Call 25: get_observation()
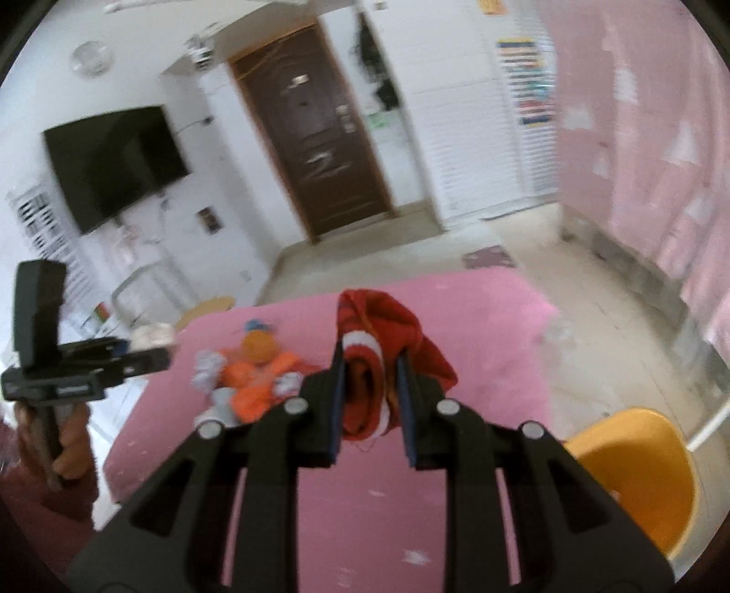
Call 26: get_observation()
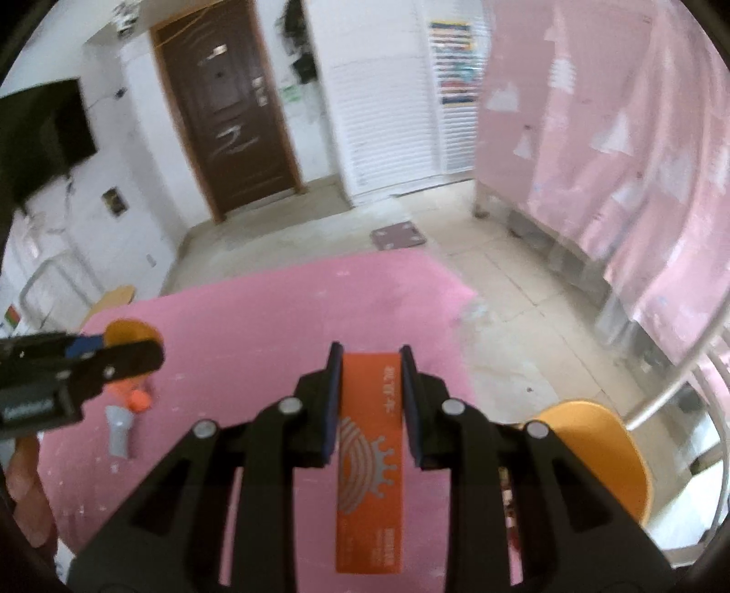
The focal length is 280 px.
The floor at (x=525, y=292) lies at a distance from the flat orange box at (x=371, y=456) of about 1.29 m.
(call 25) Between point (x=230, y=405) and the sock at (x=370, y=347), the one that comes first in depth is the sock at (x=370, y=347).
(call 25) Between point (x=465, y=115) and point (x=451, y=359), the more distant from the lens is point (x=465, y=115).
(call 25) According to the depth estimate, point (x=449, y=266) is 1.66 m from the camera.
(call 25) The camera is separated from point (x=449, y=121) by 1.55 m.
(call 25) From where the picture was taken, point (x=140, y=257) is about 1.00 m away.
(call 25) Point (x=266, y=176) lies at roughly 2.31 m from the camera.
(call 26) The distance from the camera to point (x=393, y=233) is 1.65 m.
